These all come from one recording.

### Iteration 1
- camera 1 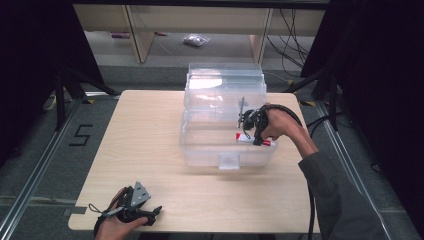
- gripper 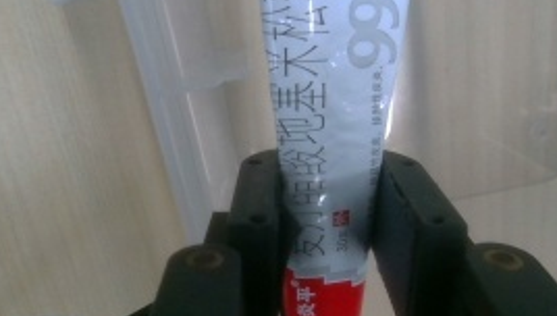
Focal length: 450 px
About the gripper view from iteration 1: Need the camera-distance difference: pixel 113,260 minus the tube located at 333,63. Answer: 14.6 cm
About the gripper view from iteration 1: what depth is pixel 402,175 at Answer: 9.1 cm

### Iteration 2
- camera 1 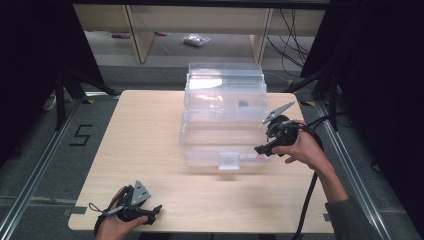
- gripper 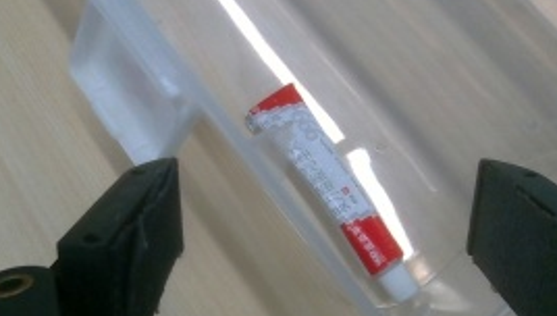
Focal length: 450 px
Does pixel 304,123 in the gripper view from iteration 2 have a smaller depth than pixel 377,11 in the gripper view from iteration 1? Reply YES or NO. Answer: NO

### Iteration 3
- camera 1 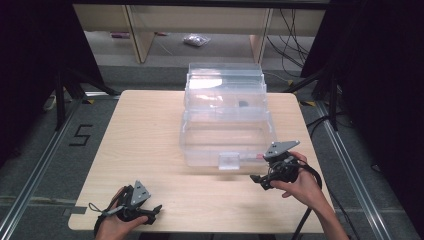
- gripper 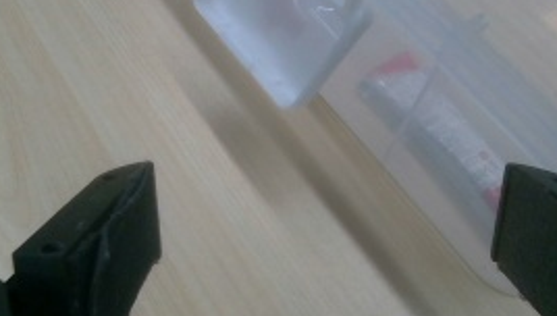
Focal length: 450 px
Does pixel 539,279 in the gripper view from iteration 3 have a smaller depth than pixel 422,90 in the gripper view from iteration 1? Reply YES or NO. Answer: YES
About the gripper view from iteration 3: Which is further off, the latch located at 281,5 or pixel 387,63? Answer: Pixel 387,63
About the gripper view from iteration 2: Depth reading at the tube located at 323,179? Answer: 23.1 cm
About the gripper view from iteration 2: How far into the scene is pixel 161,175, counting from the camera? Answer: 9.2 cm
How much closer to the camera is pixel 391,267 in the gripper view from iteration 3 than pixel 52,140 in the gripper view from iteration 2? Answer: 5.5 cm
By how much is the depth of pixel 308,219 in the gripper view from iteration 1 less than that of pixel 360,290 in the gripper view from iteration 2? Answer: 14.0 cm
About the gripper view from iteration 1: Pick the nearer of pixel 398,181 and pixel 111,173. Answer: Pixel 398,181
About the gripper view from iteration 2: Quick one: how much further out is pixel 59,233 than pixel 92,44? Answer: 4.3 cm
